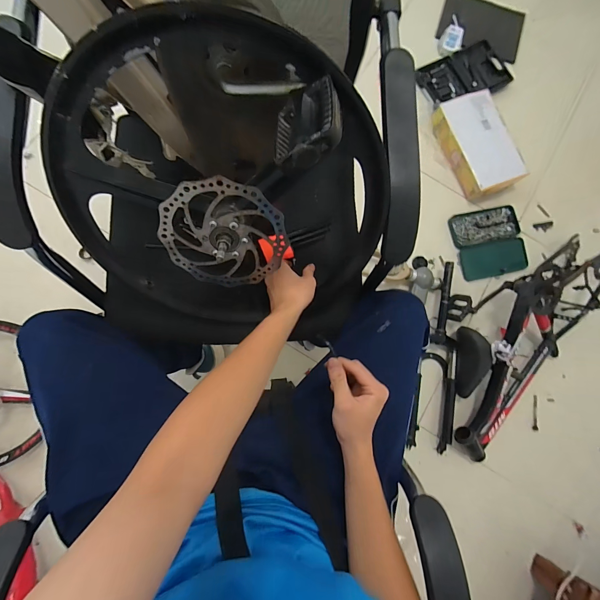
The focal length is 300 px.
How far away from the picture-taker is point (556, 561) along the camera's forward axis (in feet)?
3.150

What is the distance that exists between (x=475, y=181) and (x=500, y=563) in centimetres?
124.3

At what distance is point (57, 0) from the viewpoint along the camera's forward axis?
0.293m

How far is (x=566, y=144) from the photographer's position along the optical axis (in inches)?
45.40

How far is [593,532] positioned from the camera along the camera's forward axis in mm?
980

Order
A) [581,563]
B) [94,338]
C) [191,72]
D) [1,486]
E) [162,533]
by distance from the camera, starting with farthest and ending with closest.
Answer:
1. [581,563]
2. [1,486]
3. [94,338]
4. [191,72]
5. [162,533]

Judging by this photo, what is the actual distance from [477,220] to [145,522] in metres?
1.233

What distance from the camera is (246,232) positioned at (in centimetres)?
36.7

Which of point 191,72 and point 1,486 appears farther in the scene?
point 1,486

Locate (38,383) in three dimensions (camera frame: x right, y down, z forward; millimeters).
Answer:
(-368, 118, 425)

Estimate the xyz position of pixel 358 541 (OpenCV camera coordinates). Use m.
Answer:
(0.071, 0.294, 0.368)

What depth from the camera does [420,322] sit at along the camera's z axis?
503mm

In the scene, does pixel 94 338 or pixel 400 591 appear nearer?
pixel 400 591

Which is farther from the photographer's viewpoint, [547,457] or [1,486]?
[547,457]

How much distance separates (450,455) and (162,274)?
3.302ft

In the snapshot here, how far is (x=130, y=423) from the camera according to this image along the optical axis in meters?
0.441

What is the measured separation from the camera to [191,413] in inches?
11.36

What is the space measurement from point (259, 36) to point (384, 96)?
0.190 metres

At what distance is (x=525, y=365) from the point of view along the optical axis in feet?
3.237

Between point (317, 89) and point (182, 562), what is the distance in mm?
506

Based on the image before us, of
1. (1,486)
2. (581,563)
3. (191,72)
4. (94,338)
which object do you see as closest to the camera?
(191,72)

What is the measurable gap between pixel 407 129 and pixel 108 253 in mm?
453

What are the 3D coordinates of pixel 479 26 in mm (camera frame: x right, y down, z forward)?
(685, -1043, 1153)
